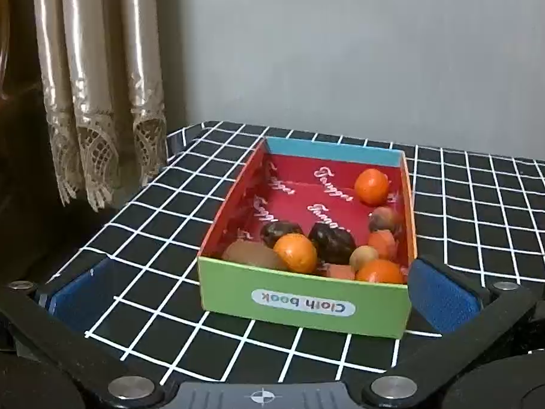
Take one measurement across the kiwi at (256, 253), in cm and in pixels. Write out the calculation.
Physical size ≈ 4.4 cm
Opposite edges: (225, 249), (278, 257)
Size in the image = √((278 - 225)² + (257 - 249)²) = 54 px
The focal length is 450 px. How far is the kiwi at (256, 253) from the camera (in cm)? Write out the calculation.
Distance from the camera = focal length × physical size / size in the image = 450 × 4.4 / 54 = 36.7 cm
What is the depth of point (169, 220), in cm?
47.1
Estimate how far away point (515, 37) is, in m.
0.574
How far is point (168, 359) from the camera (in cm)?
30.1
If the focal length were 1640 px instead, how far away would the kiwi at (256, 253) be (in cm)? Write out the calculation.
Distance from the camera = focal length × physical size / size in the image = 1640 × 4.4 / 54 = 133.6 cm
